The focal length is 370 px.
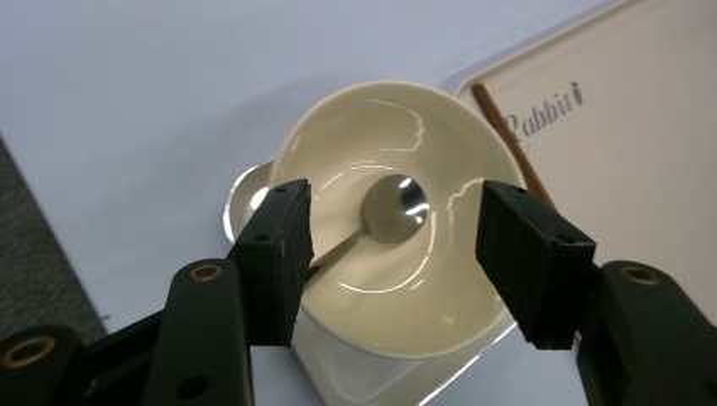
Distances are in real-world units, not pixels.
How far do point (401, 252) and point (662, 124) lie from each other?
267 mm

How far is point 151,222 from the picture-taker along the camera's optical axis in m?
0.194

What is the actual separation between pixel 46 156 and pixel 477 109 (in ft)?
0.852

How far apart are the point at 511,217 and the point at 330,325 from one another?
0.083 m

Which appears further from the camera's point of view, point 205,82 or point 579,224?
point 579,224

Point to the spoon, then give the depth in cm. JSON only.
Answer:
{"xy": [398, 207], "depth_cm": 21.1}

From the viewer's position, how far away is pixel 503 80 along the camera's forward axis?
0.270 m

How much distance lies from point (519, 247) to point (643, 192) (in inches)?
10.80

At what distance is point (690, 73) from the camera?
1.085 ft

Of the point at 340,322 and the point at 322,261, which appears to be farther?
the point at 322,261

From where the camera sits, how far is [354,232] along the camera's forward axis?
0.684 feet

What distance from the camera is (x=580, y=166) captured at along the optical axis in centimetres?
27.2

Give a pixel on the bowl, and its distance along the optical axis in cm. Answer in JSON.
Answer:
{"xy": [457, 288], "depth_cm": 18.4}

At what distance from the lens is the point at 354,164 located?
210 millimetres

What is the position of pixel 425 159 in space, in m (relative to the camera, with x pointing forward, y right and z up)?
(0.208, 0.038, 0.024)

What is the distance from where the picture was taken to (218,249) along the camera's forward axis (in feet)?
0.652

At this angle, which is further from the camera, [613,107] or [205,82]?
[613,107]

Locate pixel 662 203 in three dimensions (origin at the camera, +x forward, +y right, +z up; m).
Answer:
(0.287, 0.239, -0.001)

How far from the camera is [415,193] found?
21.6 centimetres
